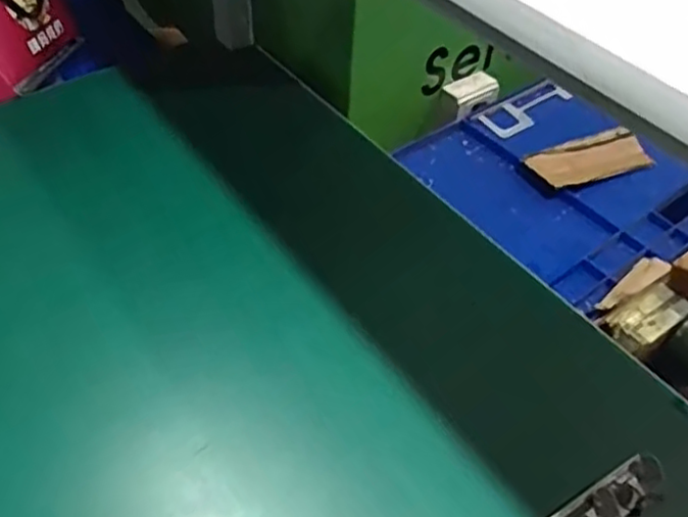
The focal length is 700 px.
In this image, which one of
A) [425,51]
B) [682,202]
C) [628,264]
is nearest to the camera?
[628,264]

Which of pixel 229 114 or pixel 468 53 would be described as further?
pixel 468 53

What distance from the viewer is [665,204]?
0.847 m

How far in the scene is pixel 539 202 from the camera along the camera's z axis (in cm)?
85.1

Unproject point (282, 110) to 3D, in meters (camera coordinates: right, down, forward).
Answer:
(-0.073, -0.175, 0.834)

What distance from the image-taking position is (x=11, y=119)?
80.2 cm

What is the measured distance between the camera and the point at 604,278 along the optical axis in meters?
0.767

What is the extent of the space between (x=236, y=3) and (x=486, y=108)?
0.367 m

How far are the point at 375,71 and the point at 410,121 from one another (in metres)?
0.130

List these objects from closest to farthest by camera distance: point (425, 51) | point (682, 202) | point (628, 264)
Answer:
point (628, 264) < point (682, 202) < point (425, 51)

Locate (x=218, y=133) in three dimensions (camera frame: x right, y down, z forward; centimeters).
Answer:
(-14.1, -14.1, 79.6)

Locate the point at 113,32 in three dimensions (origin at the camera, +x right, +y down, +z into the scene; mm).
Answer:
(-342, -336, 1048)

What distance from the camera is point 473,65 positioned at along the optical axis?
102.2 centimetres

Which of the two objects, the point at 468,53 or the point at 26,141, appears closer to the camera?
the point at 26,141

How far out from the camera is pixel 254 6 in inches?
35.45

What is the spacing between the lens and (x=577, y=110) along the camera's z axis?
97.5cm

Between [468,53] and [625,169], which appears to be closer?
[625,169]

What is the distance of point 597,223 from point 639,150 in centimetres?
15.2

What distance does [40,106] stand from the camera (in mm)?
811

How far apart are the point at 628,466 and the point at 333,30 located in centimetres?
64.6

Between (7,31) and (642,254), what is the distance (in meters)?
0.787

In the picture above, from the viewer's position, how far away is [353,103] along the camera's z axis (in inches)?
37.04

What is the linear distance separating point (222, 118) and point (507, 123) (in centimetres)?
39.3
